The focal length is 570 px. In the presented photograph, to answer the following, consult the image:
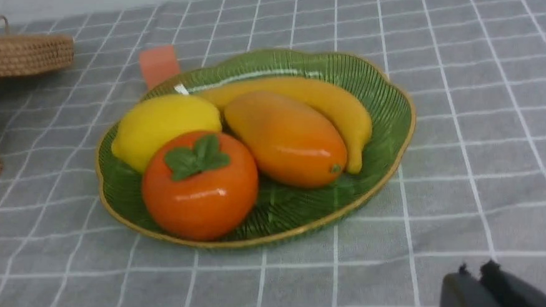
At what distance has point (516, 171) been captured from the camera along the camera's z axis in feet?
1.347

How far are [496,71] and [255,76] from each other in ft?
0.701

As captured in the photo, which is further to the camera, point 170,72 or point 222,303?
point 170,72

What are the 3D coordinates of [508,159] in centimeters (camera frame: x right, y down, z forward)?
(17.2, 0.5, 42.2)

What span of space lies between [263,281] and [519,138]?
226mm

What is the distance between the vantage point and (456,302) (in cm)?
9.6

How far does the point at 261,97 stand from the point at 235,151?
0.070m

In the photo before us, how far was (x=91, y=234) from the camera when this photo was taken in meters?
0.433

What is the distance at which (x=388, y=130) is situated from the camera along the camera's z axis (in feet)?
1.475

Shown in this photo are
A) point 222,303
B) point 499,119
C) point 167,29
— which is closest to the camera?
point 222,303

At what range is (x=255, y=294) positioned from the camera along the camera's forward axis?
14.20 inches

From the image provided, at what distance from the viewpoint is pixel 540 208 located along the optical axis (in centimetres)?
37.7

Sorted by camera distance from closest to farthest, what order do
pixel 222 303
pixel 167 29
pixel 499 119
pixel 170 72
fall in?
pixel 222 303, pixel 499 119, pixel 170 72, pixel 167 29

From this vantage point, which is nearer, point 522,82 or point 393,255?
point 393,255

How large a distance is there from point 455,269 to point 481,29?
1.031ft

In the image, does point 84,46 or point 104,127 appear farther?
point 84,46

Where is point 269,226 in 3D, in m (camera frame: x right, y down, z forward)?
(-0.002, 0.053, 0.404)

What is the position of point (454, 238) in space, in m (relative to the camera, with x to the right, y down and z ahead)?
(0.117, 0.055, 0.369)

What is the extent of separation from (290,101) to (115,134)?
155mm

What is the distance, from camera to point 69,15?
0.811 metres

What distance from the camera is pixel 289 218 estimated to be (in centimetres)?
40.9

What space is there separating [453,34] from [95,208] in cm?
38.4

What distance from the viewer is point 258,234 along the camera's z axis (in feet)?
1.289
